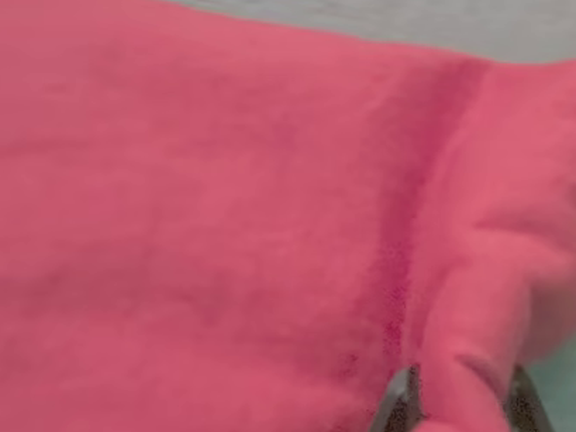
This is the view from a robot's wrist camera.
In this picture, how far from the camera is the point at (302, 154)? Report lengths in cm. Approx. 14.5 cm.
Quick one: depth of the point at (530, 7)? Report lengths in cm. Approx. 22.8 cm.
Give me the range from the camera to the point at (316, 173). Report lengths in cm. Approx. 14.3 cm.
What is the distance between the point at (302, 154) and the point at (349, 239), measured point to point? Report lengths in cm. Approx. 2.3 cm.
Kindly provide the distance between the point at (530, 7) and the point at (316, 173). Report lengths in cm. Approx. 12.7 cm.
